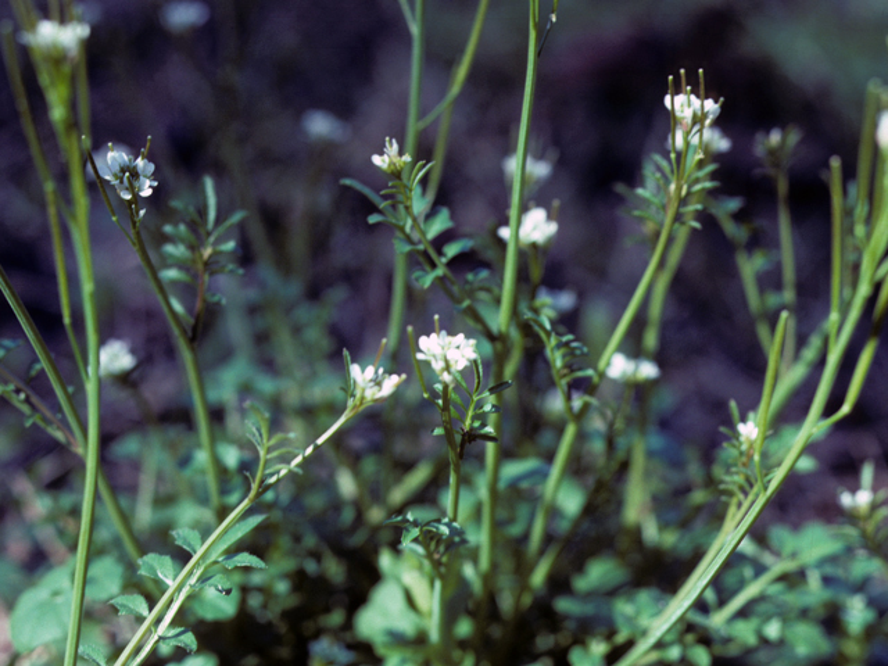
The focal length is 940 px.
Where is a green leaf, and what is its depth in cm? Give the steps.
Location: (40, 616)
Opposite edges: (14, 647), (68, 583)
Apparent size = √((68 − 14)² + (647 − 583)²) = 84 px
Real size ≈ 1.4 cm
Distance = focal length × real size / apparent size = 940 × 1.4 / 84 = 15.7 cm
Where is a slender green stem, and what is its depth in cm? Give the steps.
Location: (189, 368)
Opposite edges: (136, 207), (219, 512)
Apparent size = √((219 − 136)² + (512 − 207)²) = 316 px
Real size ≈ 5.3 cm
Distance = focal length × real size / apparent size = 940 × 5.3 / 316 = 15.8 cm
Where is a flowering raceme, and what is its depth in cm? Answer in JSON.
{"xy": [57, 38], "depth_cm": 11.3}
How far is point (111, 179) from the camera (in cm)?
12.8
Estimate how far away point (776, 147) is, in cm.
17.6
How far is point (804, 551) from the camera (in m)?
0.186
